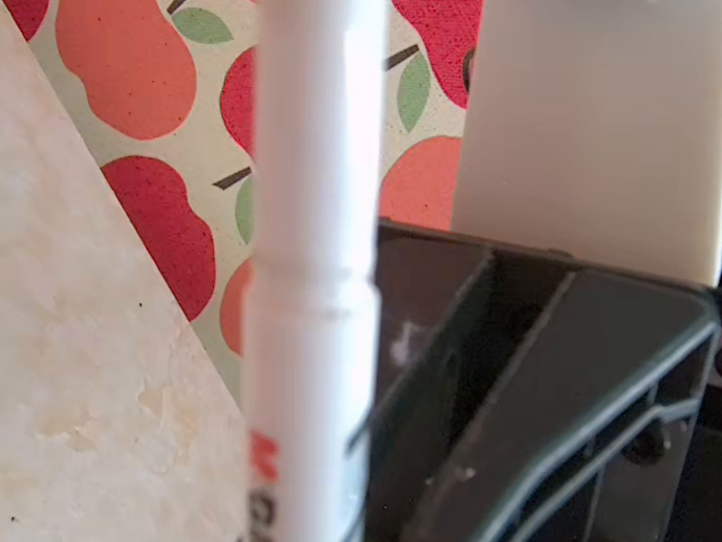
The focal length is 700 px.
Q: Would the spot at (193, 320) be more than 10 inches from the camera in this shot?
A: yes
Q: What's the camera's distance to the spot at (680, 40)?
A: 119 millimeters
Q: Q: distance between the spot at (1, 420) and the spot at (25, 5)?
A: 522 millimeters
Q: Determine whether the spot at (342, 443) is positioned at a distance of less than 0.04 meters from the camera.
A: no
